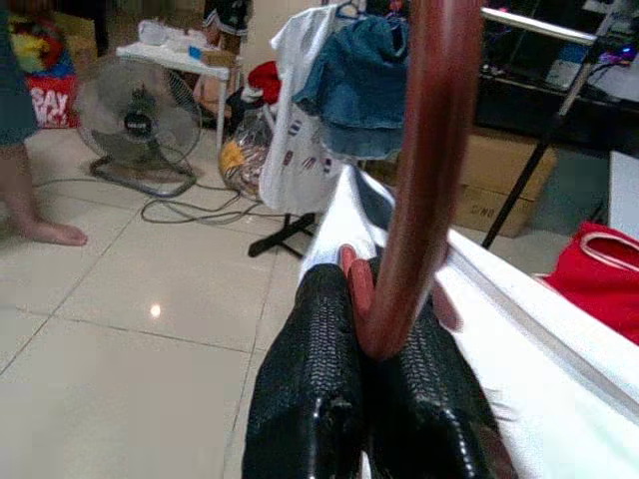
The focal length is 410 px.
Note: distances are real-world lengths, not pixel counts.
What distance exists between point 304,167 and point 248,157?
480 mm

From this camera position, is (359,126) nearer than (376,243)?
No

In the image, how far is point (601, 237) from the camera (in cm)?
49.6

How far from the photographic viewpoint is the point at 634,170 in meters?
0.866

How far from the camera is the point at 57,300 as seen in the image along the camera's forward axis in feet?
3.674

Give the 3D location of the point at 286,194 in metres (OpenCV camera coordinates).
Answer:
(-0.099, -0.121, 1.277)

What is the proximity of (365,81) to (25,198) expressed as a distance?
1.062 meters

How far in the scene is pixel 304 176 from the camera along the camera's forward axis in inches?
49.65

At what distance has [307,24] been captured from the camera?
103.5 centimetres

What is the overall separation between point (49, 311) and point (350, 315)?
4.157ft

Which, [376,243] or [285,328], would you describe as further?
[376,243]

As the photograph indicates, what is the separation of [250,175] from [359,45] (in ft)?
2.456

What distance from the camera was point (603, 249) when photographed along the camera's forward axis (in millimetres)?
496

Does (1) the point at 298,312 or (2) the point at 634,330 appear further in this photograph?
(2) the point at 634,330

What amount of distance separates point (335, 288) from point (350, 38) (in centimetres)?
106.1

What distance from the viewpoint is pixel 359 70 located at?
1039mm

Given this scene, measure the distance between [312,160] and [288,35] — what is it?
0.354 meters

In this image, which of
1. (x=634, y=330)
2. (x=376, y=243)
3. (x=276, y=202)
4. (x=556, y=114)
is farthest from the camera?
(x=276, y=202)

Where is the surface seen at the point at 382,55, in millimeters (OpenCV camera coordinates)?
(166, -449, 1025)

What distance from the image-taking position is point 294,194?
1.287 meters

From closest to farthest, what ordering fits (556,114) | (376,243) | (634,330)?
(376,243), (634,330), (556,114)

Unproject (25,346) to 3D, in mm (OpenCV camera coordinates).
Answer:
(-721, 283, 1001)

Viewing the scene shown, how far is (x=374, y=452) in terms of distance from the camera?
0.061 metres
